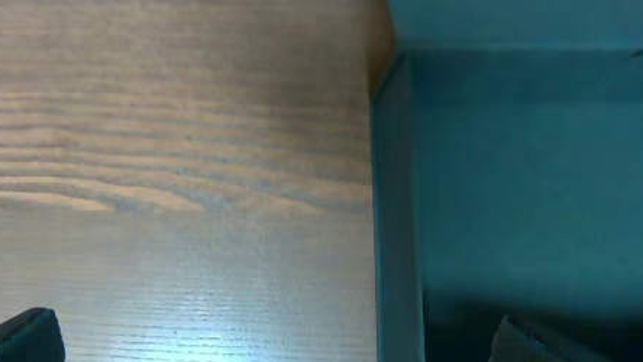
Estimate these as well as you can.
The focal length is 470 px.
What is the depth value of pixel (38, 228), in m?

approx. 0.29 m

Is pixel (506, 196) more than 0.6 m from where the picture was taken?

nope

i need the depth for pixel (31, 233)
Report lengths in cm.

approx. 29 cm

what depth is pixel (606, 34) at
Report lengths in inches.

approx. 10 in

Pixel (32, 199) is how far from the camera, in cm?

approx. 29 cm

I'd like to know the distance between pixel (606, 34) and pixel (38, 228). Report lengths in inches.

approx. 13 in

